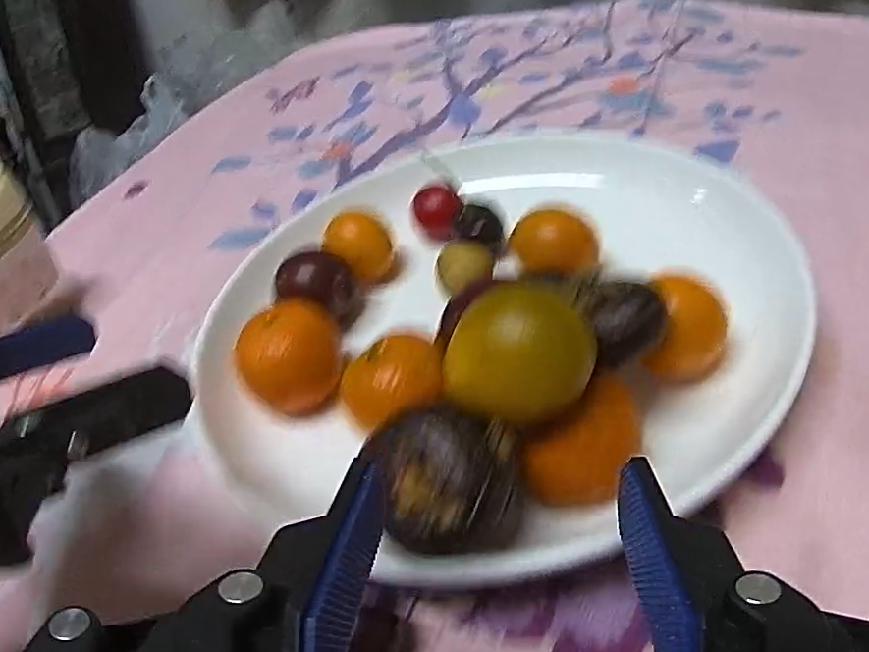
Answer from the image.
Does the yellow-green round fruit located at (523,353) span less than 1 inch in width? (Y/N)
N
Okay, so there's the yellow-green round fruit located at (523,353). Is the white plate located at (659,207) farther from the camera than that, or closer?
farther
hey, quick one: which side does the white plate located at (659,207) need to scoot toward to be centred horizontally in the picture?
left
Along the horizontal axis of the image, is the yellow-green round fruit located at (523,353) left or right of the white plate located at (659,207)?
left
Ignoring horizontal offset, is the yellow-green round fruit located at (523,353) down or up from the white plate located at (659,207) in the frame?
down
